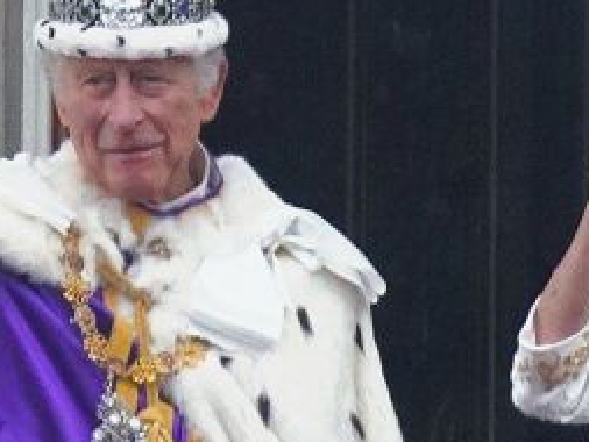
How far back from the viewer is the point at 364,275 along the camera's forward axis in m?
12.6

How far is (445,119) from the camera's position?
56.4 ft

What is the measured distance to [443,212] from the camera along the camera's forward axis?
56.3ft

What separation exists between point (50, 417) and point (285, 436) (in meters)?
0.34

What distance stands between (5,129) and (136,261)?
2861mm

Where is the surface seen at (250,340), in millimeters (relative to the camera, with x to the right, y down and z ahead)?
(-63, 171, 12266)

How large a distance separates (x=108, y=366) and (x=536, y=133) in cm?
598

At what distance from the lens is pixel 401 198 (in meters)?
17.1

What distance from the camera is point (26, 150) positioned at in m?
15.3

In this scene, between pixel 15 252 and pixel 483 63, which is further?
pixel 483 63

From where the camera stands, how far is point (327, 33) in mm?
16907

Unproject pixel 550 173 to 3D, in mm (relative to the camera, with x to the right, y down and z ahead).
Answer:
(539, -100, 18106)

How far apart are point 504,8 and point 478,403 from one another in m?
0.92

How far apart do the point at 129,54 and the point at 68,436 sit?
0.56m

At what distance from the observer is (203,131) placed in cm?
1685

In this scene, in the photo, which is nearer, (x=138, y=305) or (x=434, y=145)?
(x=138, y=305)

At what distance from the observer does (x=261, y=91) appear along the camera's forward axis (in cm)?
1681

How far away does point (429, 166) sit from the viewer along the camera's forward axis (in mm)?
17155

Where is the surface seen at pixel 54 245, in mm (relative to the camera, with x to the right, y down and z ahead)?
(-341, 35, 12253)

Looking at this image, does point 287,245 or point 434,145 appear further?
point 434,145

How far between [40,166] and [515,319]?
5285 millimetres
